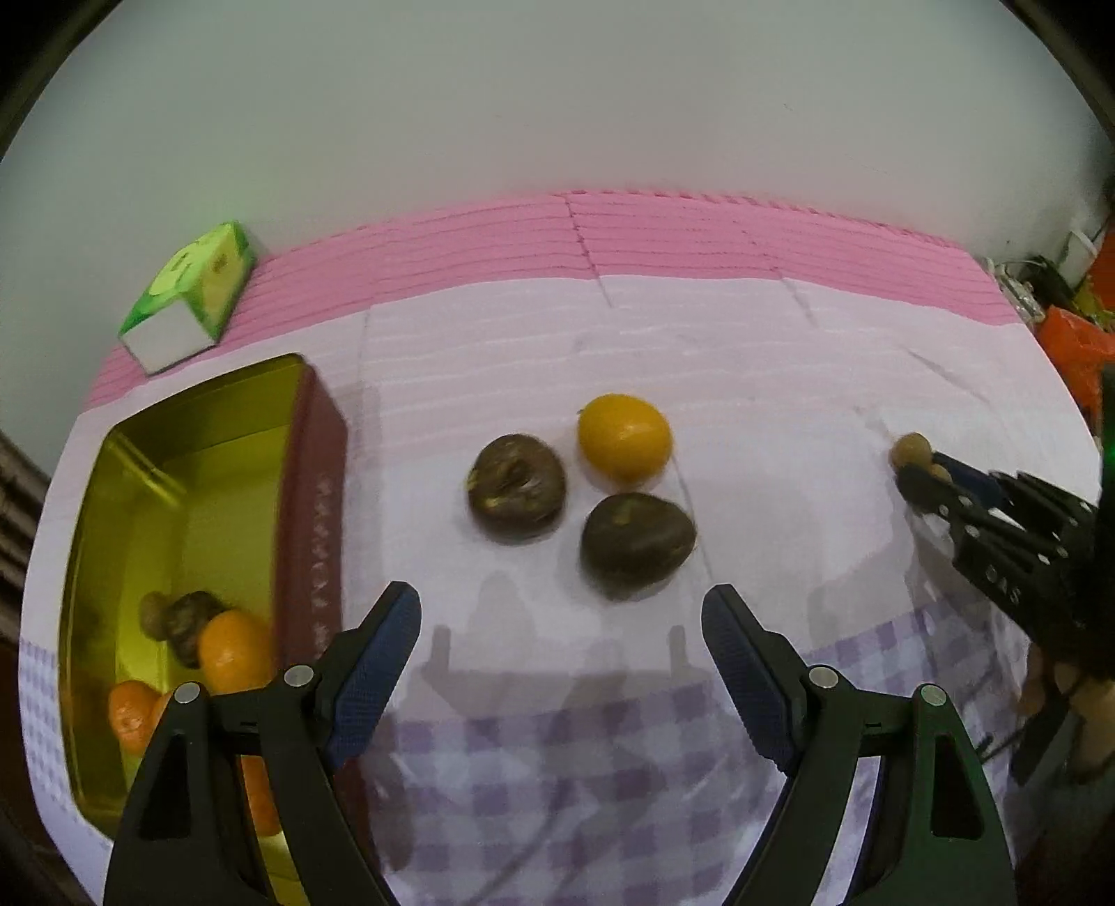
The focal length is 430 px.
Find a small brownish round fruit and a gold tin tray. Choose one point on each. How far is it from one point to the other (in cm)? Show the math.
Small brownish round fruit: at (516, 479), depth ≈ 16.2 cm
Gold tin tray: at (218, 486), depth ≈ 18.6 cm
Gap across the image ≈ 17.7 cm
Depth gap = 18.6 - 16.2 = 2.4 cm
Total distance = sqrt(gap across the image^2 + depth gap^2) = sqrt(17.7^2 + 2.4^2) = 17.9 cm
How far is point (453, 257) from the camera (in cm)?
28.4
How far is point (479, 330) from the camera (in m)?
0.238
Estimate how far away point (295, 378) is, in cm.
17.7
